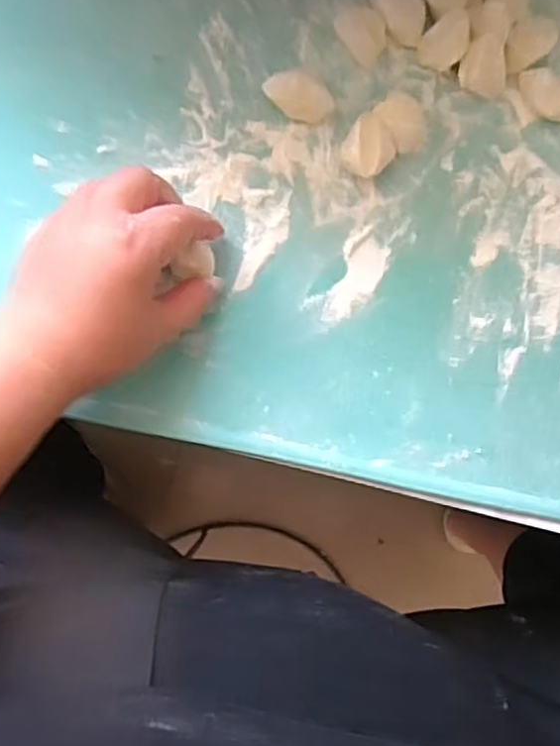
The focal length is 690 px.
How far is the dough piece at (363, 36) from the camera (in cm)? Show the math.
Edges: (341, 9), (378, 60)
Physical span ≈ 3.6 cm
Span in the image = √((378 - 341)² + (60 - 9)²) = 63 px
Distance from the camera = focal length · physical span / span in the image = 690 · 3.6 / 63 = 39.4 cm
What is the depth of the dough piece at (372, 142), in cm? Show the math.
Edges: (386, 127), (347, 170)
Physical span ≈ 3.3 cm
Span in the image = √((386 - 347)² + (170 - 127)²) = 58 px
Distance from the camera = focal length · physical span / span in the image = 690 · 3.3 / 58 = 39.3 cm
